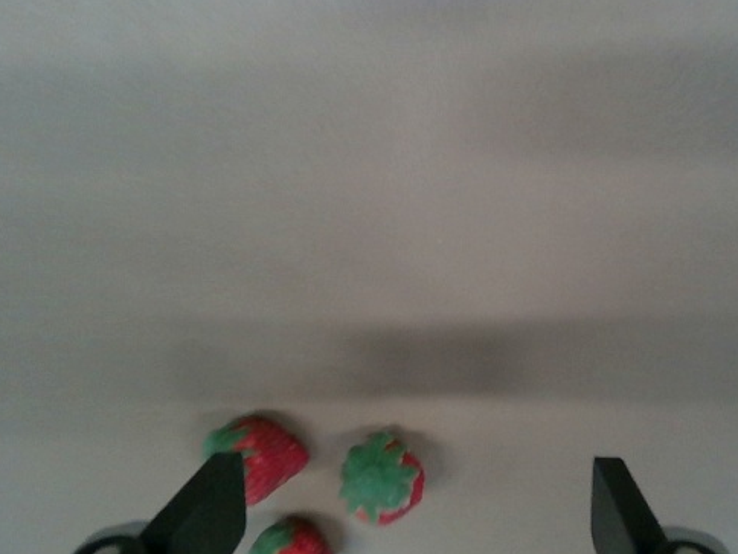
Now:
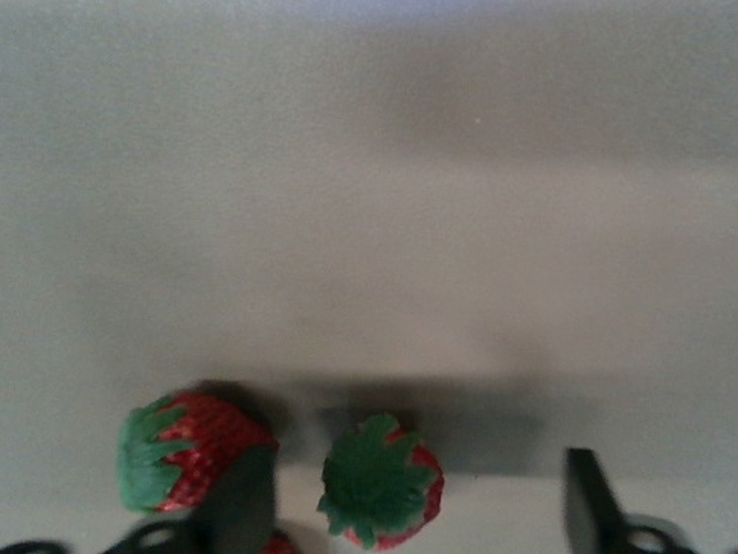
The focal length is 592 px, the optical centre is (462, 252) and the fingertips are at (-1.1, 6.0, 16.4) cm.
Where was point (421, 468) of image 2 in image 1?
[408, 468]
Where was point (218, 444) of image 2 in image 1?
[272, 458]
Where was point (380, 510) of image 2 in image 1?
[380, 499]
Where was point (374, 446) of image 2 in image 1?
[376, 454]
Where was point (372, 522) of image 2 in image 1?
[376, 506]
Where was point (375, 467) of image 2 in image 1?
[377, 468]
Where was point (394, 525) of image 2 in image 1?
[391, 507]
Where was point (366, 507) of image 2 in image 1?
[370, 496]
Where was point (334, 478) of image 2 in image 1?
[348, 477]
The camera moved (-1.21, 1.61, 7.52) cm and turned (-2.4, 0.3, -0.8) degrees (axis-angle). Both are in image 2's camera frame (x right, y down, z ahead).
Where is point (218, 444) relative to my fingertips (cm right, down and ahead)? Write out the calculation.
Match in image 1: (272, 458)
Lens distortion: small
Without the rotation = (272, 458) rotated by (2.4, -0.3, 0.8) degrees = (268, 428)
Shift in x = 268 - 218 = 50 px
Pixels from centre = 268 - 462 = -194 px
Depth = (focal length * move right - pixels from centre * move ahead) / shift = (592 * (-1.21) - (-194) * 7.52) / 50 = (-716.32 - (-1458.88)) / 50 = 742.56 / 50 = 14.9 cm
Right of the camera = (x - centre x) * depth / focal length = (218 - 462) * 14.9 / 592 = -6.1 cm
Down from the camera = (y - centre y) * depth / focal length = (444 - 252) * 14.9 / 592 = 4.8 cm
Offset = (right, down, depth) - fingertips = (-6.1, 4.8, 14.9) - (-1.1, 6.0, 16.4) = (-5.0, -1.2, -1.5) cm
Between the fingers? no
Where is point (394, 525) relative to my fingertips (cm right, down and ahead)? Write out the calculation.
Match in image 1: (391, 507)
Lens distortion: small
Without the rotation = (391, 507) rotated by (2.4, -0.3, 0.8) degrees = (386, 477)
Shift in y = 477 - 525 = -48 px
Pixels from centre = 477 - 252 = 225 px
Depth = (focal length * move down - pixels from centre * move ahead) / shift = (592 * 1.61 - 225 * 7.52) / (-48) = (953.12 - 1692) / (-48) = -738.88 / (-48) = 15.4 cm
Right of the camera = (x - centre x) * depth / focal length = (394 - 462) * 15.4 / 592 = -1.8 cm
Down from the camera = (y - centre y) * depth / focal length = (525 - 252) * 15.4 / 592 = 7.1 cm
Offset = (right, down, depth) - fingertips = (-1.8, 7.1, 15.4) - (-1.1, 6.0, 16.4) = (-0.7, 1.1, -1.0) cm
Between the fingers? maybe
